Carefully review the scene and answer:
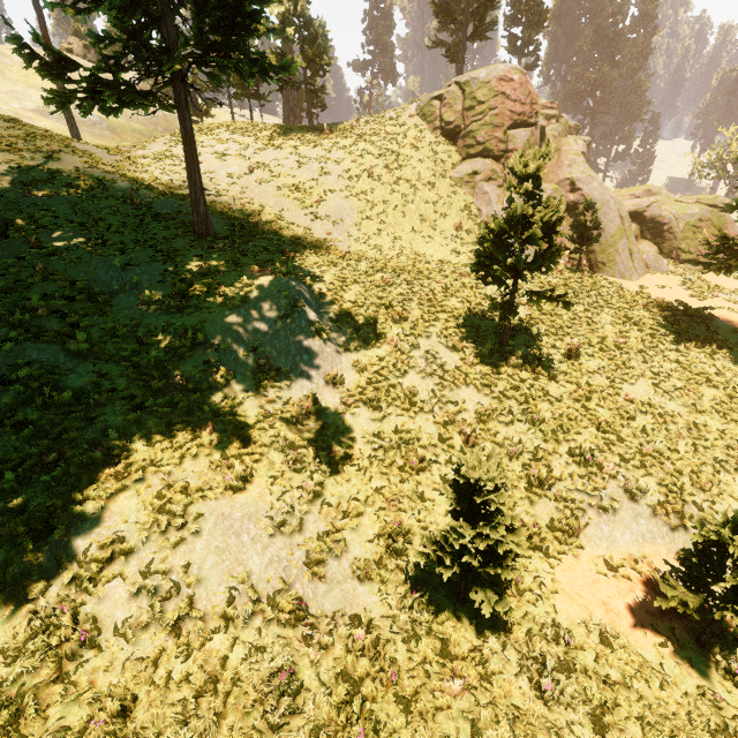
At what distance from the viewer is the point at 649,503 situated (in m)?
9.25

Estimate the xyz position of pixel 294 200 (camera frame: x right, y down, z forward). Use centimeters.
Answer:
(-451, -1025, 2239)

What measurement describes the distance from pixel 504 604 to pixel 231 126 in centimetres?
3421

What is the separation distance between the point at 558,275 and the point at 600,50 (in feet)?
222

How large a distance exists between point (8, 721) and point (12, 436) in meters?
4.92

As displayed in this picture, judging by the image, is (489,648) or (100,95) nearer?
(489,648)

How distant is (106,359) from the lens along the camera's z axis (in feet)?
32.1

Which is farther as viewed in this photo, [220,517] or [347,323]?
[347,323]

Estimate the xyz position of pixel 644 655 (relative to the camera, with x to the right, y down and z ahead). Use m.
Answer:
(5.08, 5.30, 6.82)

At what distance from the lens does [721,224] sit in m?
26.3

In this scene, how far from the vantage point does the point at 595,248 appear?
2398 centimetres

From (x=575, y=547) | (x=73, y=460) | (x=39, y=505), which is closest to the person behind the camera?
(x=39, y=505)

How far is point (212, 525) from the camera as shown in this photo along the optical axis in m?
6.84

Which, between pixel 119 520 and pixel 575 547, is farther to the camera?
pixel 575 547

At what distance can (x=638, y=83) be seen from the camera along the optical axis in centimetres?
6475

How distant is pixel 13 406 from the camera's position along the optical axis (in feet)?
25.9

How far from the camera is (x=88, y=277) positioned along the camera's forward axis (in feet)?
40.3

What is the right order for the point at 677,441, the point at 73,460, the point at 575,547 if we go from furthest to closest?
the point at 677,441
the point at 575,547
the point at 73,460

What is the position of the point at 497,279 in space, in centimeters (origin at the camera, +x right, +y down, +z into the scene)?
(445, -309, 1276)

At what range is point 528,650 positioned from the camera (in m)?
6.55

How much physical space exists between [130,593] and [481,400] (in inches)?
381

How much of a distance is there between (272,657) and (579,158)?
1201 inches

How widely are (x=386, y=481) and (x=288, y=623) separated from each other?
12.6ft
